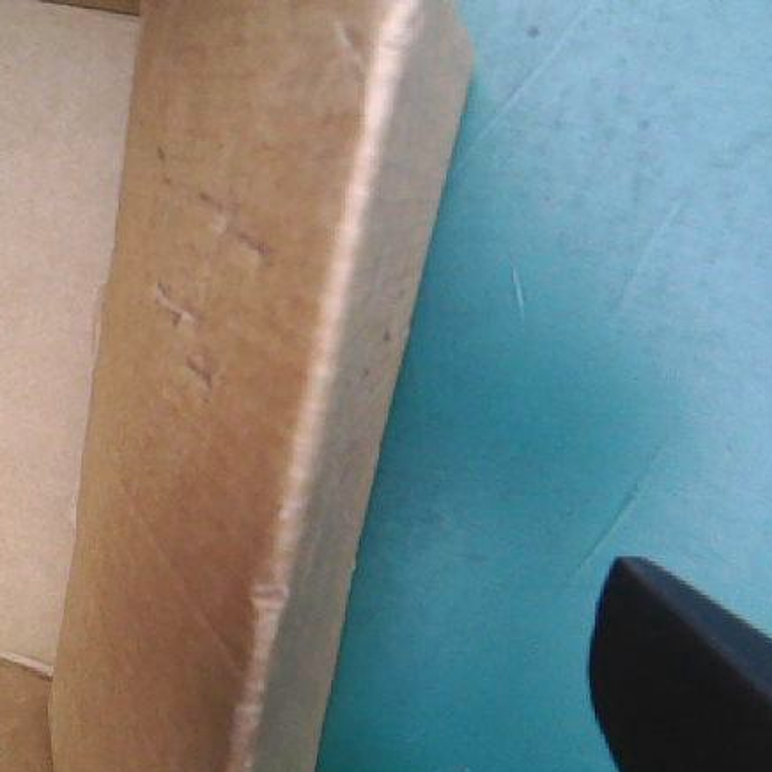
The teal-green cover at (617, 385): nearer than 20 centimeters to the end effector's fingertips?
Yes.
